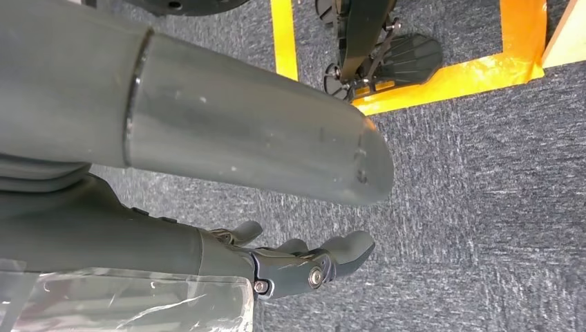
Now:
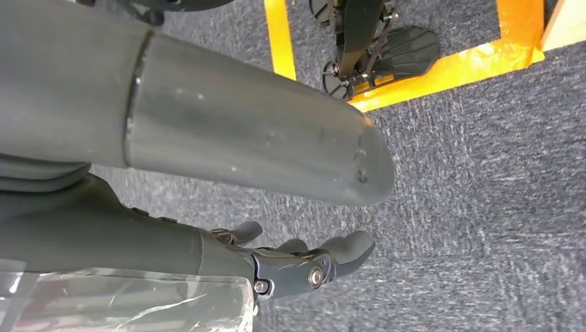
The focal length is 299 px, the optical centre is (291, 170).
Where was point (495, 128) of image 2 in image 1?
[491, 141]
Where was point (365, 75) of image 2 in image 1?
[366, 80]
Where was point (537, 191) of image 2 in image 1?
[527, 206]
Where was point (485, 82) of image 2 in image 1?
[484, 95]
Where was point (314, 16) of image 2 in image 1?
[319, 16]
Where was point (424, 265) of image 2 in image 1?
[412, 272]
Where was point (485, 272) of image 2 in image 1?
[471, 282]
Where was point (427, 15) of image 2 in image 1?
[431, 24]
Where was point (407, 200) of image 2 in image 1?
[400, 207]
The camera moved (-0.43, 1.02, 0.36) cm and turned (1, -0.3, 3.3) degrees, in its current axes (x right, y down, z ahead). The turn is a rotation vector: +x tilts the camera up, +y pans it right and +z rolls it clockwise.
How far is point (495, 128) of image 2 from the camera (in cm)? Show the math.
Match in image 1: (491, 141)
Lens distortion: small
With the camera's turn undone = (491, 141) rotated by (-1, 0.3, -3.3) degrees = (491, 135)
Disparity in y = 135 − 128 = 7 px, too small to triangulate
Depth by eye ≈ 48.7 cm
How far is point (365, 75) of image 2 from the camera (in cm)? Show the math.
Match in image 1: (366, 80)
Lens distortion: small
With the camera's turn undone = (366, 80) rotated by (-1, 0.3, -3.3) degrees = (362, 81)
Disparity in y = 81 − 75 = 6 px, too small to triangulate
Depth by eye ≈ 54.5 cm
